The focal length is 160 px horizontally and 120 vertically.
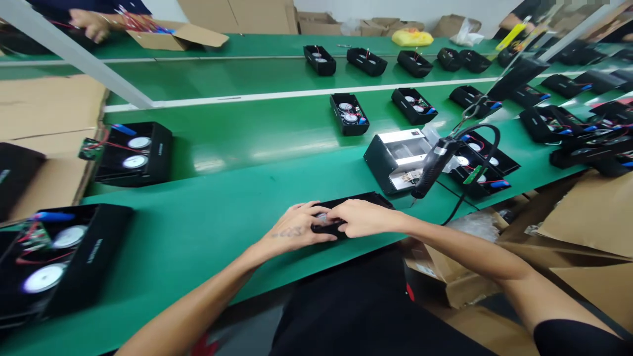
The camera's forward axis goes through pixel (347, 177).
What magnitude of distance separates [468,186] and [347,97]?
60.2cm

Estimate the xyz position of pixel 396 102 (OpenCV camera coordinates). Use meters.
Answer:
(0.211, -0.432, 0.670)

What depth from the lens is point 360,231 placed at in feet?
0.81

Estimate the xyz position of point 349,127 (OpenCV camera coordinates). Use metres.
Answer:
(0.005, -0.233, 0.541)

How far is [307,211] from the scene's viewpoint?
0.31 metres

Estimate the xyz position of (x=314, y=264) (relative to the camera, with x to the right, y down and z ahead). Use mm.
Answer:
(-74, 255, 343)

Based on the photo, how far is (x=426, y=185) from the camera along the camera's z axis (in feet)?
1.21

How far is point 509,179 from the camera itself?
22.56 inches

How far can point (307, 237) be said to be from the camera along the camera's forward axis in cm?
26.7

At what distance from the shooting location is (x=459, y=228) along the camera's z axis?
0.82 m

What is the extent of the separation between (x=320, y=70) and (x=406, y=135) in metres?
0.68

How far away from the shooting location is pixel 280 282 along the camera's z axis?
12.83 inches

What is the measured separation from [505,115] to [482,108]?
18.7cm

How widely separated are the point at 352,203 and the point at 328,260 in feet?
0.66

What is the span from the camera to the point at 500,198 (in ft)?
1.71

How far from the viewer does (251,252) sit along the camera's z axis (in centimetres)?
23.7
